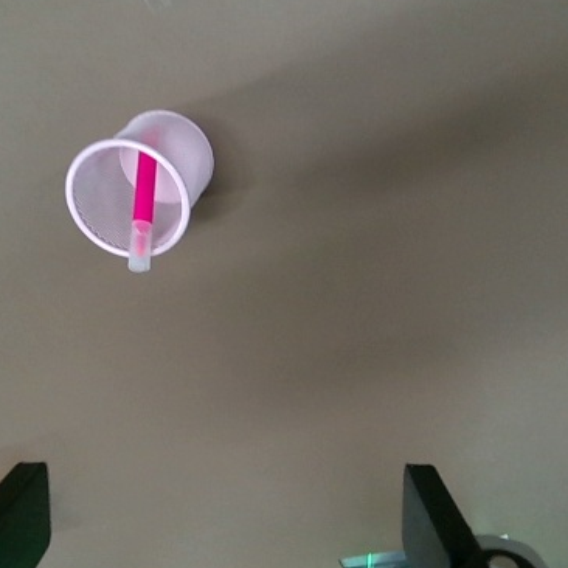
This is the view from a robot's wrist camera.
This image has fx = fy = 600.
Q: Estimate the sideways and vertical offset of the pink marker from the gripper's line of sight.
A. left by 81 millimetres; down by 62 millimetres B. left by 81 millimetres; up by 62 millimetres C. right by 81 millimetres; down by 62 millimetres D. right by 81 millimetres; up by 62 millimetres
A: B
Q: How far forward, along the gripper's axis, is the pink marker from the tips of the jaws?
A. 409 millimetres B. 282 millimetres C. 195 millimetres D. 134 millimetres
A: B
